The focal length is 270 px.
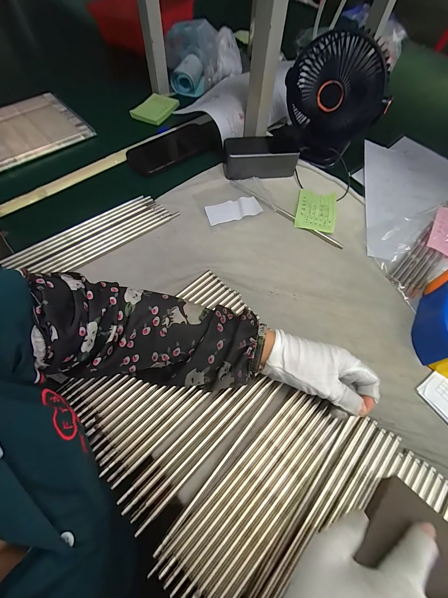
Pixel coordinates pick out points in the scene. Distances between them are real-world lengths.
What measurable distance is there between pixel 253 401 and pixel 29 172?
57.9 cm

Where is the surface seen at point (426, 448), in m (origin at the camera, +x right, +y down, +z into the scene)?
(0.222, 0.164, 0.291)

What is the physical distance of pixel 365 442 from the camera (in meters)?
0.289

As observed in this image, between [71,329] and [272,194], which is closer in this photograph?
[71,329]

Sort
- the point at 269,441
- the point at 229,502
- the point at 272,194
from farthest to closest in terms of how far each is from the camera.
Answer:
the point at 272,194 > the point at 269,441 > the point at 229,502

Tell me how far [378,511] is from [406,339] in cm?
21.3

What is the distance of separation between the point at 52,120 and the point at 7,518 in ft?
2.274

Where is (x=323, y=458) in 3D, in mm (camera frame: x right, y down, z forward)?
(105, 167, 279)

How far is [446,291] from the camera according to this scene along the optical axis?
339mm

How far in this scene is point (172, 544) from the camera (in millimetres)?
240

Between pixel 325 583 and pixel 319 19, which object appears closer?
pixel 325 583

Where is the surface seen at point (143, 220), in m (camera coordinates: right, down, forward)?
(-0.133, -0.128, 0.435)

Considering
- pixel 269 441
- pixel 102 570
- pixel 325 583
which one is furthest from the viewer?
pixel 269 441

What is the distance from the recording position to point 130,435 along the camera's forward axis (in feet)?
0.921

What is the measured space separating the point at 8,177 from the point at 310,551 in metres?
0.680

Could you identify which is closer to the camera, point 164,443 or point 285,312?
point 164,443

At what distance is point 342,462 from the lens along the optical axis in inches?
10.92

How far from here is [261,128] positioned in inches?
19.46

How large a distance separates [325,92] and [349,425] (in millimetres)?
485

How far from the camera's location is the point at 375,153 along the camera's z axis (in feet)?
1.800

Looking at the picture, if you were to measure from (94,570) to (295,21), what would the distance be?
1.215 meters

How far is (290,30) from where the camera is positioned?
0.766m

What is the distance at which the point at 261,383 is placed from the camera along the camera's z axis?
1.019 feet
